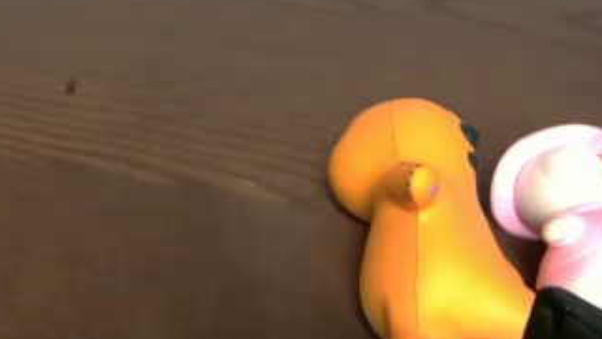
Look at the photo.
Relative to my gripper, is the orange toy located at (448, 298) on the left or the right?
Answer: The answer is right.
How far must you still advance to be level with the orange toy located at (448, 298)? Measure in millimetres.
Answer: 98 millimetres along the approach axis.
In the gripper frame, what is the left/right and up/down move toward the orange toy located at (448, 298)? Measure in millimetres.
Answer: It's 82 millimetres to the right and 89 millimetres down.
